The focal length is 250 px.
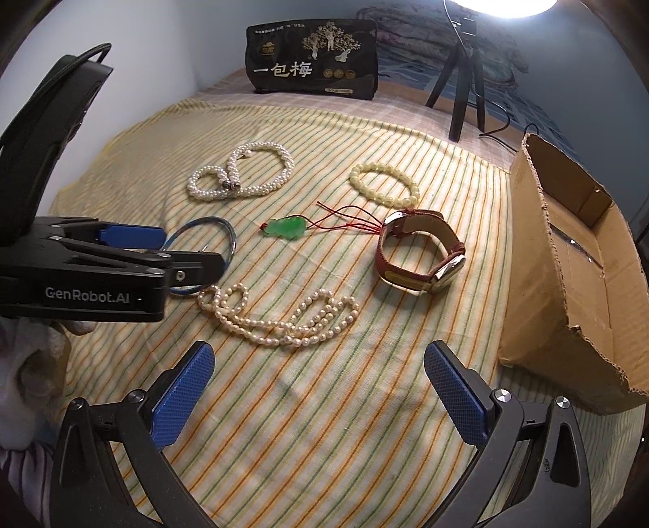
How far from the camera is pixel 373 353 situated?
13.0 cm

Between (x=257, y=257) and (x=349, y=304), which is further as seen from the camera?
(x=257, y=257)

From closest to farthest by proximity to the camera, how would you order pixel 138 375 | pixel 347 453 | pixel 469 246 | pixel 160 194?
pixel 347 453 < pixel 138 375 < pixel 469 246 < pixel 160 194

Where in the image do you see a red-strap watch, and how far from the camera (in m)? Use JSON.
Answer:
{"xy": [422, 252], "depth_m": 0.165}

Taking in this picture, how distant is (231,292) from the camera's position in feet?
0.500

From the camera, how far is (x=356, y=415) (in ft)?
0.367

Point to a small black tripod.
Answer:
(463, 73)

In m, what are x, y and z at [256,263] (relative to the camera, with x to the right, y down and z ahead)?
(-0.042, -0.005, 0.165)

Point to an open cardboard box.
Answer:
(568, 260)

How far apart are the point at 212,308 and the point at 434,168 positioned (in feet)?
0.781

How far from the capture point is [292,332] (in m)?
0.136

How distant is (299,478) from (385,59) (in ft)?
3.798

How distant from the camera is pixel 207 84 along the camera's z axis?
0.441m

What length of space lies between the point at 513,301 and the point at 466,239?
2.49 inches

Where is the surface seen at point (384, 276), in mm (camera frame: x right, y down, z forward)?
(40, 4, 151)

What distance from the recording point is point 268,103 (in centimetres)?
33.5

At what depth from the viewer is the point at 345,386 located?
121mm

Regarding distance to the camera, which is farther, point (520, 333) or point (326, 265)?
point (326, 265)

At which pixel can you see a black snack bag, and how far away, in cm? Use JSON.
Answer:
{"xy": [312, 61], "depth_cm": 31.4}

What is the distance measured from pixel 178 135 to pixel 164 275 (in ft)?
1.055

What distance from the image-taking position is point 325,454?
10.1 cm

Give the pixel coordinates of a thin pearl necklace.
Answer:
(280, 326)
